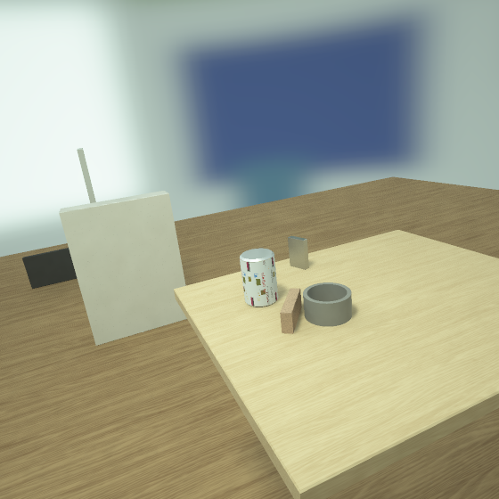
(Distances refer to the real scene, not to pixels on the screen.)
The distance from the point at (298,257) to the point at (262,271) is 22.3 cm.
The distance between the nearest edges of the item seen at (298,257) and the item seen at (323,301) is 19.1 cm.
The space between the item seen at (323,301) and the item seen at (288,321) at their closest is 1.0 cm.
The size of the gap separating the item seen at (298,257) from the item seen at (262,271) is 14.9 cm.
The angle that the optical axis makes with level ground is 19°.
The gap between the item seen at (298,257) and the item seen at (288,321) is 19.8 cm.
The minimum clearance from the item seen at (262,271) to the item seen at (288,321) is 3.9 cm.
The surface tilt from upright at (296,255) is 0°.
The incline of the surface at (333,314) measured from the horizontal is 90°.
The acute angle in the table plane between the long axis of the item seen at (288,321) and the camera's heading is 18°.
